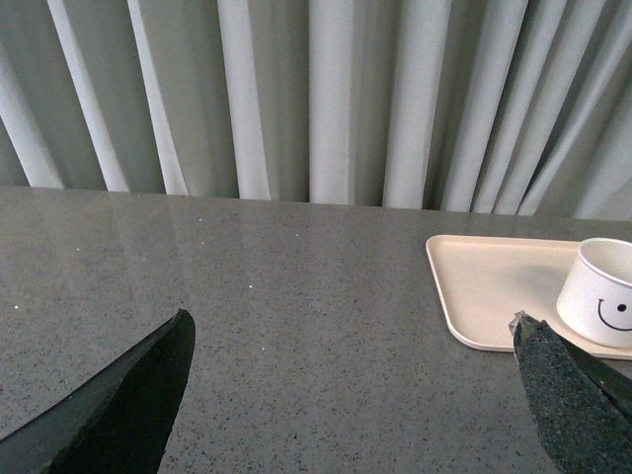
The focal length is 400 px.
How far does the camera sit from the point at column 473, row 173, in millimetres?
644mm

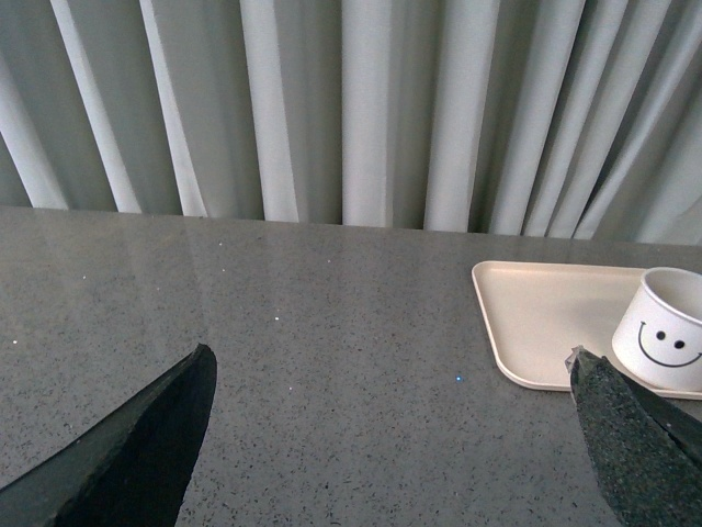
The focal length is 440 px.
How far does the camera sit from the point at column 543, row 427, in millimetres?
369mm

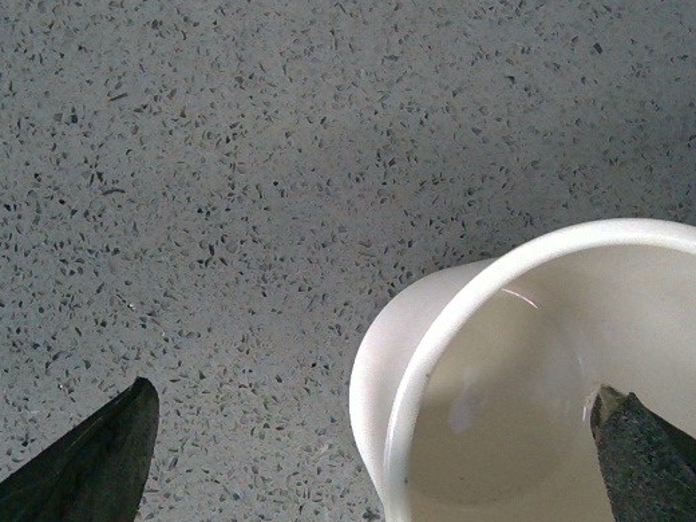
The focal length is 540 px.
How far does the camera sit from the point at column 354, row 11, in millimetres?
184mm

